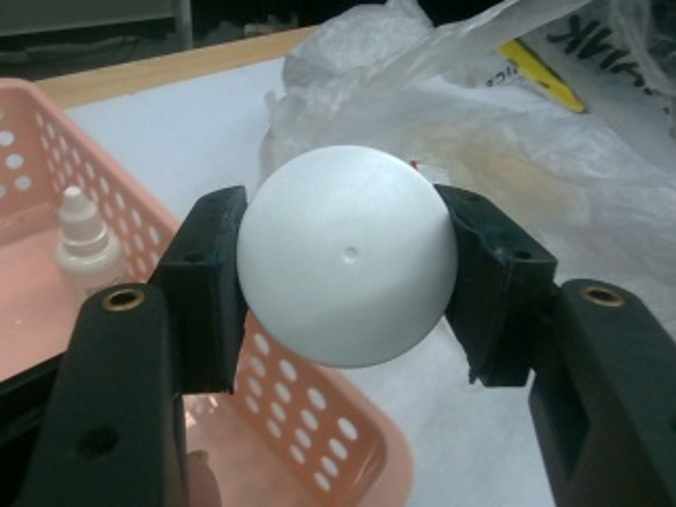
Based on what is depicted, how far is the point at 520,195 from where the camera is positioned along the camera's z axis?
39.5 centimetres

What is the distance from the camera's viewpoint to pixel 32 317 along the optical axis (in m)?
0.237

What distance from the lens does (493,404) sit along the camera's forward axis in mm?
253

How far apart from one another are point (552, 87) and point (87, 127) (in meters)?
0.378

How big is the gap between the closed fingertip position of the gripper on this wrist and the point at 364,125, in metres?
0.312

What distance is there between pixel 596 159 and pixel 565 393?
18.47 inches

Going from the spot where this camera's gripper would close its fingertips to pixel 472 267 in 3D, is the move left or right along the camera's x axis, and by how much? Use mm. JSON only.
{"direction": "right", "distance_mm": 22}

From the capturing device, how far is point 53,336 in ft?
0.760

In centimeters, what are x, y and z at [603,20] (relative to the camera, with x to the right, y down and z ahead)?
(17.8, -15.7, 31.5)

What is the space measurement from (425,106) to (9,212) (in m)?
0.368

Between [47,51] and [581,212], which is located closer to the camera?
[581,212]

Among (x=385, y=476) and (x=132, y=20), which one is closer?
(x=385, y=476)

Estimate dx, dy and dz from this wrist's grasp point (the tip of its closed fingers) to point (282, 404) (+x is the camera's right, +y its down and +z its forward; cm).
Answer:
(-2.2, 6.5, 7.5)

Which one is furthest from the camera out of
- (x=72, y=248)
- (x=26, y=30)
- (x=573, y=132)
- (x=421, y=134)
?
(x=26, y=30)

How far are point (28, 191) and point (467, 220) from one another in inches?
11.84

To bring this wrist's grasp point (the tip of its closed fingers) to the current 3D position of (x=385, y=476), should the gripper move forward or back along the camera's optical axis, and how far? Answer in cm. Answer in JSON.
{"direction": "forward", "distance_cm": 2.7}

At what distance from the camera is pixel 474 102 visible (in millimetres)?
498

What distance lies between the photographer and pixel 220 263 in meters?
0.068

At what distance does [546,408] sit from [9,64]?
181.5 centimetres

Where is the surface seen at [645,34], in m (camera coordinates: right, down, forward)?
(0.196, -0.140, 0.301)

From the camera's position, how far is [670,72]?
0.300 m

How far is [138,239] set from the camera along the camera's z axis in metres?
0.219

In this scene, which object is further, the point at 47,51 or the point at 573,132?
the point at 47,51

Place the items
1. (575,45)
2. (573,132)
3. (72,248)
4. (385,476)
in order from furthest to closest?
(573,132) → (575,45) → (72,248) → (385,476)

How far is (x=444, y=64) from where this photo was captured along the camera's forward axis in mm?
227

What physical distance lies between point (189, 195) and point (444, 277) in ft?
0.926

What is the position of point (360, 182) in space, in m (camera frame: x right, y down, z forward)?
(0.004, -0.012, 0.080)
